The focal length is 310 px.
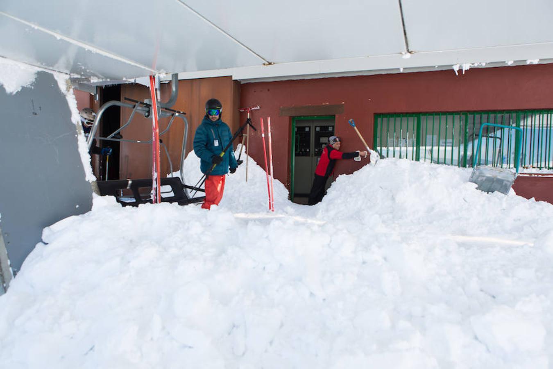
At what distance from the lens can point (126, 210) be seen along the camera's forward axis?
2.32m

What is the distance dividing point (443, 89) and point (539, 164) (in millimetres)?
2136

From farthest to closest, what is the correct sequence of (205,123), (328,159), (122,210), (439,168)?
1. (328,159)
2. (439,168)
3. (205,123)
4. (122,210)

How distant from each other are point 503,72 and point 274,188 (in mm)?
4642

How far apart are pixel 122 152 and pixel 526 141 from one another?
8686mm

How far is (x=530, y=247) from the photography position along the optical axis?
7.06 feet

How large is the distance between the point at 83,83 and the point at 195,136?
4.29ft

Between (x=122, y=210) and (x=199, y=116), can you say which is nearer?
(x=122, y=210)

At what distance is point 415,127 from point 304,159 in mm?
2432

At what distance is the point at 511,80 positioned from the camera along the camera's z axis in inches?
215

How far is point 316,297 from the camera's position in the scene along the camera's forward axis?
1632mm

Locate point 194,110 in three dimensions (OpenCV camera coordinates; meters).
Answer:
(-1.84, -1.65, 7.04)

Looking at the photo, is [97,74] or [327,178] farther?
[327,178]

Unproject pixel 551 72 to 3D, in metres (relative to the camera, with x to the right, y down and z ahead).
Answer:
(4.65, -1.89, 5.29)

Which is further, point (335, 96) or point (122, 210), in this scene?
point (335, 96)

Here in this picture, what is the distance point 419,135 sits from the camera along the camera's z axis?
605 centimetres

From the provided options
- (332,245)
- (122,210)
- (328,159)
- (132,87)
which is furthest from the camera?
(132,87)

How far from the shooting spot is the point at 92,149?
12.7ft

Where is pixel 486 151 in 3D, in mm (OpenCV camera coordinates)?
(3874, -615, 5770)

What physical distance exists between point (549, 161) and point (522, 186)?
653mm

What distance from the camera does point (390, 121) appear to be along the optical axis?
6.21 metres

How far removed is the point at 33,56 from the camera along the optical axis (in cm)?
213

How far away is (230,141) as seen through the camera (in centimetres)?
399
